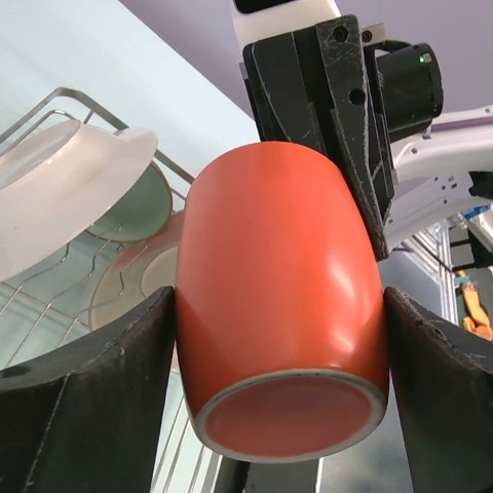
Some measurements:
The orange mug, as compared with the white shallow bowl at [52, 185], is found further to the right in the image.
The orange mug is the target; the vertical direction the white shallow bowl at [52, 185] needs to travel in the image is down.
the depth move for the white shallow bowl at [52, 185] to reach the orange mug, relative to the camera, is closer
